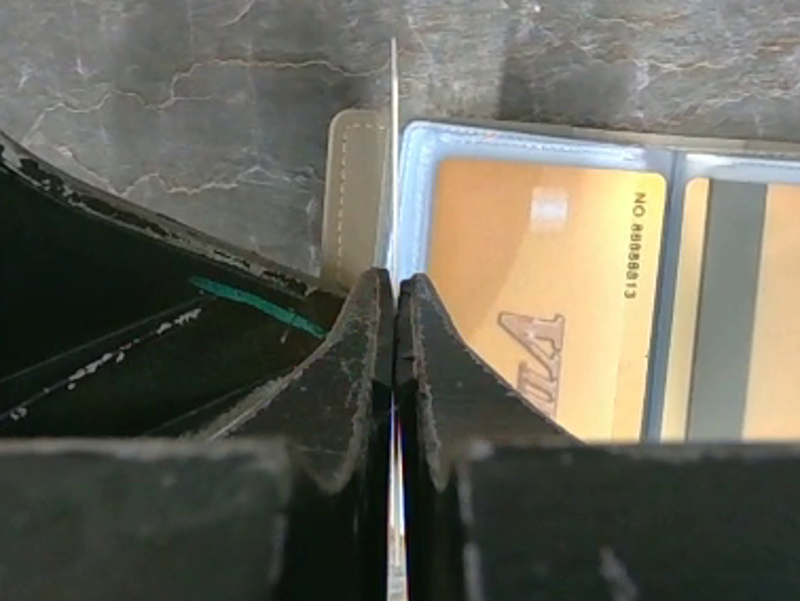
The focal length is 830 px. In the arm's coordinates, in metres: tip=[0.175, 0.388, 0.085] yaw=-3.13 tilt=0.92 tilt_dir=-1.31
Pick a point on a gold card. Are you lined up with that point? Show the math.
Gold card: at (544, 252)
Where the gripper would land if lowered straight down: (462, 270)
Error right in the picture: about 0.020 m
Error up in the picture: about 0.004 m
Picture right, in the arm's axes = (cos(yaw), sin(yaw)) = (cos(-3.13), sin(-3.13)) = (-1.000, -0.012)
Picture up, in the arm's axes = (-sin(yaw), cos(yaw)) = (0.012, -1.000)
Move = error right * picture right + error up * picture up = 0.020 * (-1.000, -0.012) + 0.004 * (0.012, -1.000) = (-0.020, -0.004) m
Goal = tip + move = (0.175, 0.388) + (-0.020, -0.004) = (0.155, 0.384) m
Length of the move = sqrt((-0.020)^2 + (-0.004)^2) = 0.02040 m
Lined up (within 0.02 m)? 0.02040 >= 0.02, so no
